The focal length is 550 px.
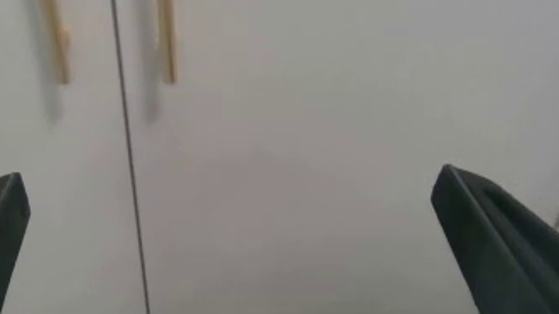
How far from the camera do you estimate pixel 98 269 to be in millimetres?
520

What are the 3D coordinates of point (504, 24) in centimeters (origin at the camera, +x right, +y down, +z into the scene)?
(16.1, -9.5, 44.2)

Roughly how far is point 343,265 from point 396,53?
0.227m

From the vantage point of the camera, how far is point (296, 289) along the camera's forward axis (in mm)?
578

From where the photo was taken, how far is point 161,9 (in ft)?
1.235

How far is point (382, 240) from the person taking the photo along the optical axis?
0.553 meters

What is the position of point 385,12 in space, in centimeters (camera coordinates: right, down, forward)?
(7.3, -10.2, 42.0)

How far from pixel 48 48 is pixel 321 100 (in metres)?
0.213

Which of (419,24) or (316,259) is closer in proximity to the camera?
(419,24)

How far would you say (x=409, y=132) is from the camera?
48.3 centimetres

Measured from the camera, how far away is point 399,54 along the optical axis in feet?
1.447

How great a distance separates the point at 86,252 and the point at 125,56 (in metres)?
0.207

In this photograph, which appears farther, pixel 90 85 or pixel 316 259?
pixel 316 259

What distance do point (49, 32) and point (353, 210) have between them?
30.5 centimetres

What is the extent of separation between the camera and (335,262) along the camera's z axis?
0.561 metres

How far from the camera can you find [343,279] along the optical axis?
578mm

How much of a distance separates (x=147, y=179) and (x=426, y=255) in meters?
0.292

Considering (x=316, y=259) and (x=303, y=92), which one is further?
(x=316, y=259)

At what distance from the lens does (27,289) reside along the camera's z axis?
521 mm

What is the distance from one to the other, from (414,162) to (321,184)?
0.081 meters

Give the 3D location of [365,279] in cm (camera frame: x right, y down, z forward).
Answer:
(8.8, 12.7, 58.3)
